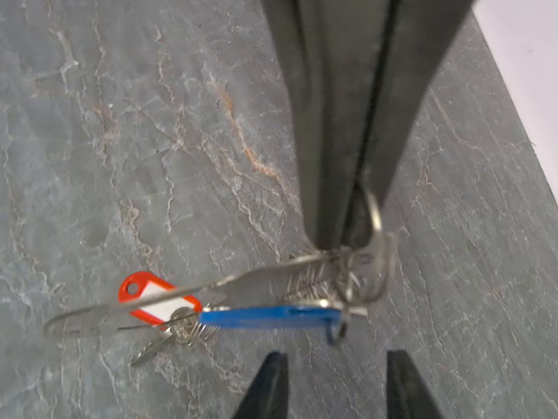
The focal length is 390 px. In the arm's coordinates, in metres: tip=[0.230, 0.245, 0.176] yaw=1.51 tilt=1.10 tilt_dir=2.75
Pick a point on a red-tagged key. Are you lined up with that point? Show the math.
Red-tagged key: pixel (144, 284)
Spot straight below the gripper: (171, 388)
Error right in the image ≈ -0.026 m
Error up in the image ≈ 0.050 m
Image right, in the arm's axes = (cos(yaw), sin(yaw)) = (cos(1.51), sin(1.51)) = (0.061, 0.998)
Image up, in the arm's axes = (-sin(yaw), cos(yaw)) = (-0.998, 0.061)
Move = error right × image right + error up × image up = -0.026 × (0.061, 0.998) + 0.050 × (-0.998, 0.061) = (-0.051, -0.023) m
New position = tip + move = (0.230, 0.245) + (-0.051, -0.023) = (0.179, 0.222) m
Distance to move = √((-0.051)² + (-0.023)²) = 0.056 m
Lined up (within 0.02 m)? 0.056 ≥ 0.02, so no
